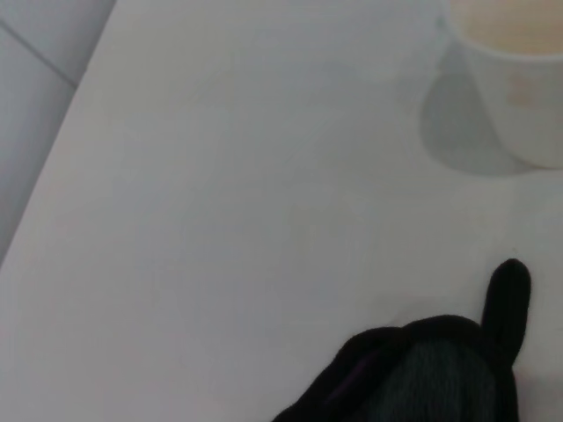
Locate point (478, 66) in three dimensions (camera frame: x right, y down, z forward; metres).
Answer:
(0.067, -0.048, 0.178)

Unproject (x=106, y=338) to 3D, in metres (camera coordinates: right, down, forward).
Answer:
(-0.089, 0.065, 0.282)

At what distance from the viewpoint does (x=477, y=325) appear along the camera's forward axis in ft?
0.671

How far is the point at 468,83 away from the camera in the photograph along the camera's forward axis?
25.4 centimetres

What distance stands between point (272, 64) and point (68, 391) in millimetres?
211

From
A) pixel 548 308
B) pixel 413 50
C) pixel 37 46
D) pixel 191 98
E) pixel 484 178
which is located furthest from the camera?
pixel 37 46

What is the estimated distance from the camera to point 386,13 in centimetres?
29.5

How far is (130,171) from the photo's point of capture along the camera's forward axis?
329mm

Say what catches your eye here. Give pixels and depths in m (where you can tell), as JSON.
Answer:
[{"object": "rag", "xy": [431, 369]}, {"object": "tabletop", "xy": [221, 219], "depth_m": 0.283}, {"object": "cup", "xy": [519, 88], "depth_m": 0.179}]

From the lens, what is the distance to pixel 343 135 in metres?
0.272

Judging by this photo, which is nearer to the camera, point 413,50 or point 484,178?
point 484,178

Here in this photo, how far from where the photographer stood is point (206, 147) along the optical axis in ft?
1.019

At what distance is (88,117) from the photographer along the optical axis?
14.63 inches

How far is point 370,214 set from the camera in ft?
0.808

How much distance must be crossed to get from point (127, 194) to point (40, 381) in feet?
0.368

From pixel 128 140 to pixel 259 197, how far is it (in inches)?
4.49

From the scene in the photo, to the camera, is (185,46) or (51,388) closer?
(51,388)

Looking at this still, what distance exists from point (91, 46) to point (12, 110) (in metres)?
0.085
